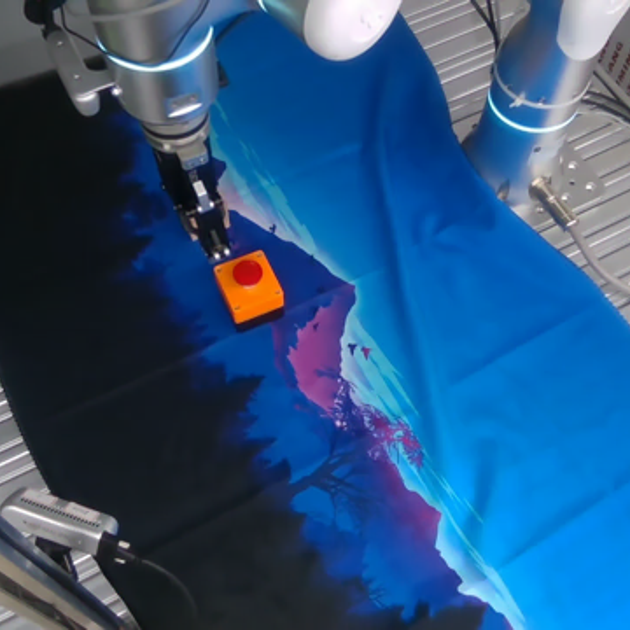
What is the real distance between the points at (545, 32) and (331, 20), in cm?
43.3
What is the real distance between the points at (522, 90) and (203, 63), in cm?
48.3
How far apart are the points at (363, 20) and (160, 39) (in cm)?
16.5
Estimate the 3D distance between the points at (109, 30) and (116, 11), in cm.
2.6
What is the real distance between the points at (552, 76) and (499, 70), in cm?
8.4
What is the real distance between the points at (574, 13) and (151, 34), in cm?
49.2
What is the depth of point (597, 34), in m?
0.94
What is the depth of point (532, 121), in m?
1.07
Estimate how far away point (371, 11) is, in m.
0.63
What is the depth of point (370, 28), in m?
0.65
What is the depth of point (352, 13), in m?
0.62
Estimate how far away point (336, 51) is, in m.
0.64
